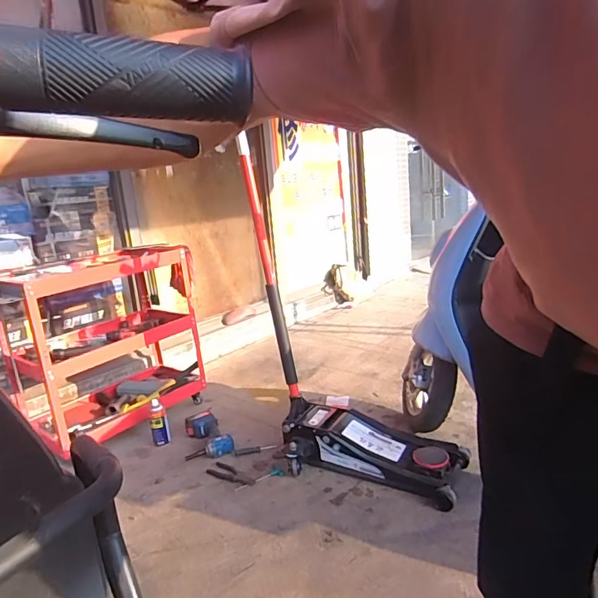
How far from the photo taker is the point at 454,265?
138.6 centimetres

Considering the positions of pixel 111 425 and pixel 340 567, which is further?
pixel 111 425

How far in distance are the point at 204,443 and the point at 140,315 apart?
745 mm

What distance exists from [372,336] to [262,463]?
125.7cm

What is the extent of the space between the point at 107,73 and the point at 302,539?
1.321 m

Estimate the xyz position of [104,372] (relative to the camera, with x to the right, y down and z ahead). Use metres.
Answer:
(-0.917, 0.348, 2.172)

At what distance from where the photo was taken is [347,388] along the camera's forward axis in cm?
210.8

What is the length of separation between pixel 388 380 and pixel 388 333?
1.956ft

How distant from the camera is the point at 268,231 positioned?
1561 mm

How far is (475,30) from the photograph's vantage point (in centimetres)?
21.6

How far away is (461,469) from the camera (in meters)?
1.459

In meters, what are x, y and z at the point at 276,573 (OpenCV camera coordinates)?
(-0.057, 0.698, 1.175)

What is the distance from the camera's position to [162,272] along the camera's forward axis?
87.60 inches

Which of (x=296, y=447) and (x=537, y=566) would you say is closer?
(x=537, y=566)

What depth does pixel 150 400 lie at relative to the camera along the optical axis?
6.172 feet

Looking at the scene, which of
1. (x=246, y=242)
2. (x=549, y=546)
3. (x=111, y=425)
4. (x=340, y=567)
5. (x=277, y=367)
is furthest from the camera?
(x=246, y=242)

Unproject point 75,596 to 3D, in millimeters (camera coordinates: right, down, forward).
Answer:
(-259, 346, 536)

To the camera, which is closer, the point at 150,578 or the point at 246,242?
the point at 150,578

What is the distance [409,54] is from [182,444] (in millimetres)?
1763

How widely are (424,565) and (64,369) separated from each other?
1297 mm

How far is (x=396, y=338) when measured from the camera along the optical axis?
261.4 centimetres

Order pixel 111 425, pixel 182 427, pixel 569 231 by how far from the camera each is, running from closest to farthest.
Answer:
pixel 569 231 < pixel 111 425 < pixel 182 427

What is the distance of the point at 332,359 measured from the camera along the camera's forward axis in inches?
96.39
